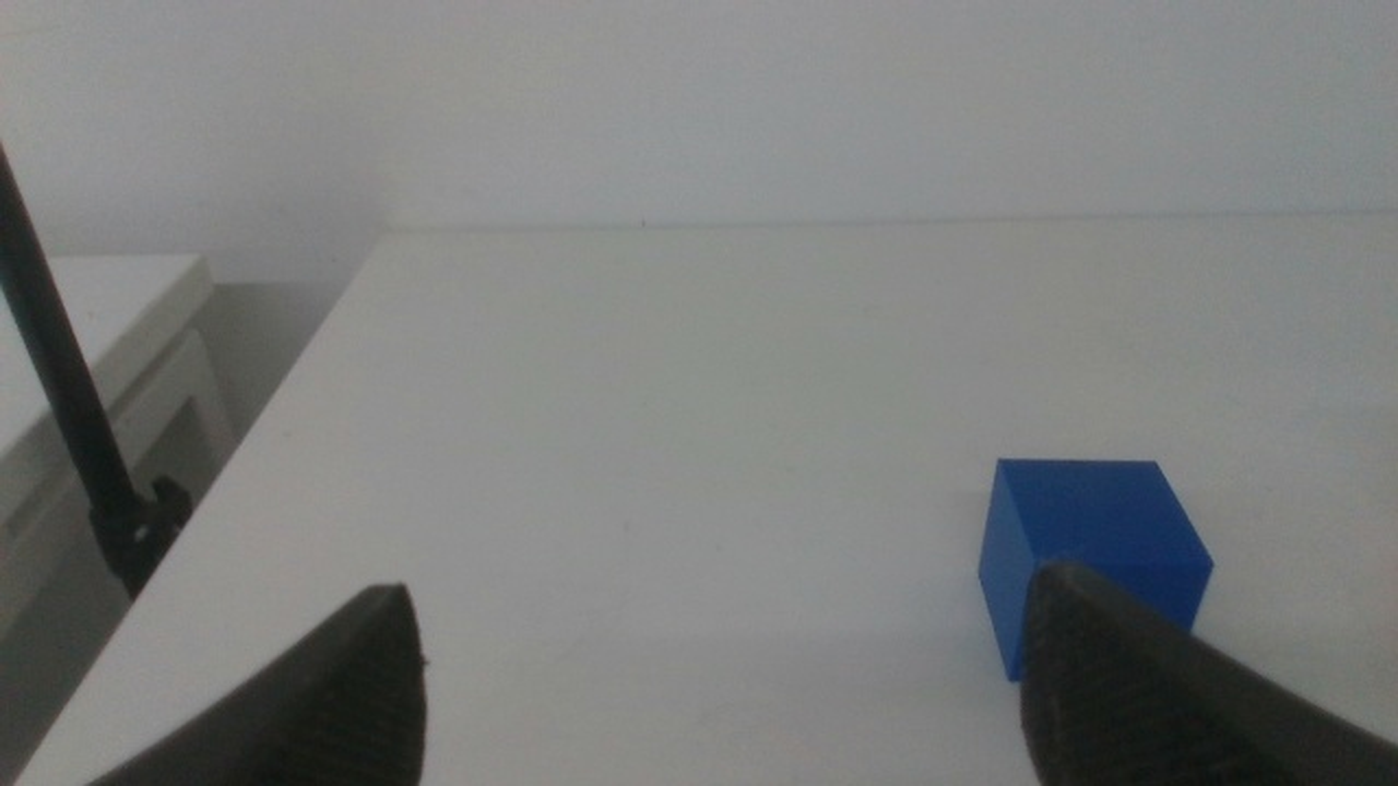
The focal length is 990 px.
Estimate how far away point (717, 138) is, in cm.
59.8
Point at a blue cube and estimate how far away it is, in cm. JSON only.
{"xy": [1088, 511], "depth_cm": 30.0}
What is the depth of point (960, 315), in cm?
52.4
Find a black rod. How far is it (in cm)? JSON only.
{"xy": [31, 293], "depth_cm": 40.4}
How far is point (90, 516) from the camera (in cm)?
45.0
